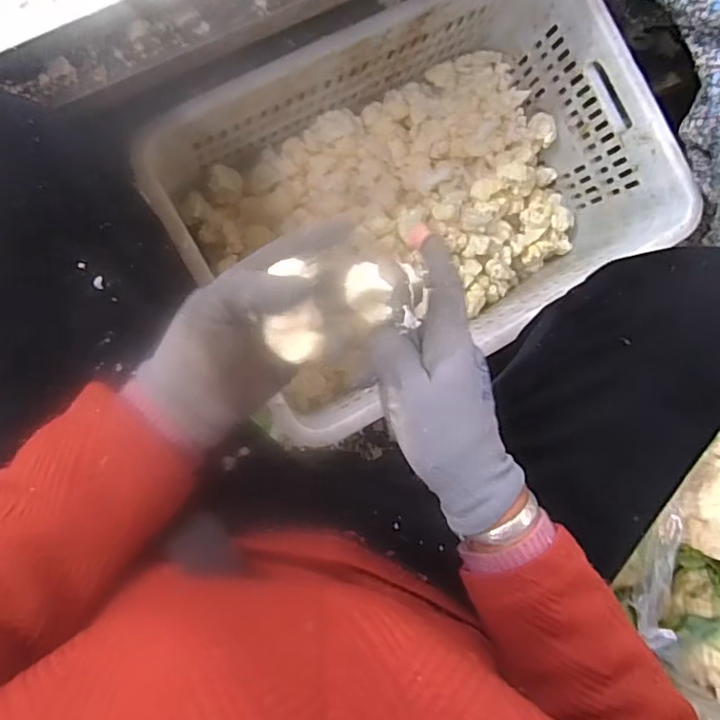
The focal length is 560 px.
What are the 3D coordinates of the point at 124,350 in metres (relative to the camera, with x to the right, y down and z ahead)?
(-0.159, -0.007, 0.373)

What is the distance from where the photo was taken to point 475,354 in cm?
32.7

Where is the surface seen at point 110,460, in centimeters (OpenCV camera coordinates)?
(-13.7, 5.5, 30.7)

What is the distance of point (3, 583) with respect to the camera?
0.28 metres

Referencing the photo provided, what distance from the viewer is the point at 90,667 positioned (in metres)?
0.18

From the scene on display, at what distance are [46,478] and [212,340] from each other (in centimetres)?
11.5

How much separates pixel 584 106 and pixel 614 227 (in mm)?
160

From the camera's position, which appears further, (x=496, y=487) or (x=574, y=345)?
(x=574, y=345)

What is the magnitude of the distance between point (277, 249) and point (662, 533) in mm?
478

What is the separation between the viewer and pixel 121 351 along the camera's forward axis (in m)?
0.37

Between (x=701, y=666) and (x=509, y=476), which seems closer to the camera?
(x=509, y=476)

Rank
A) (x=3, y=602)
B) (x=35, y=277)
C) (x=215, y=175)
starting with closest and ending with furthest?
(x=3, y=602) → (x=35, y=277) → (x=215, y=175)

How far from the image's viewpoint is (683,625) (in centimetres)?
73.2

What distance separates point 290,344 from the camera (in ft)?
1.12

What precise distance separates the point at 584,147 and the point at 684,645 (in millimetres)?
633

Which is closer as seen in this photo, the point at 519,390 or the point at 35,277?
the point at 35,277

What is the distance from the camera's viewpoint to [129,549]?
0.31 metres

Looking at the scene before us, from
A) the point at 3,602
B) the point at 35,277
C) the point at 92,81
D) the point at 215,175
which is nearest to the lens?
the point at 3,602

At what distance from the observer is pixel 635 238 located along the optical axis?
0.70 meters

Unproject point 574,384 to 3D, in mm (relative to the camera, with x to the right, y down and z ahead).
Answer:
(159, 18, 426)

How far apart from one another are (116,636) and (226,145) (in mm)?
574

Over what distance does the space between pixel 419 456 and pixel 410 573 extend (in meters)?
0.10

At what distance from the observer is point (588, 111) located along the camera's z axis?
688 mm
